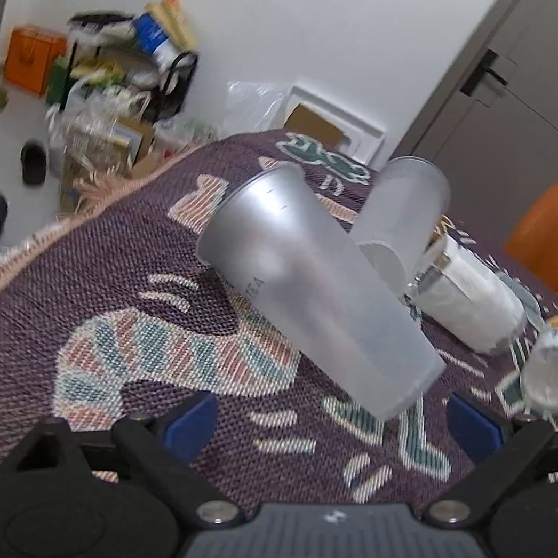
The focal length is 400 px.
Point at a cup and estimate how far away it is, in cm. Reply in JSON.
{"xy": [272, 237], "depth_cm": 21.1}
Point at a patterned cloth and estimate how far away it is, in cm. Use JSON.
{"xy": [105, 321], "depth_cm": 17.9}
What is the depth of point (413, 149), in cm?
159.4
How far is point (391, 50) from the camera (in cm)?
136.6
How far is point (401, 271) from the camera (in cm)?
27.6
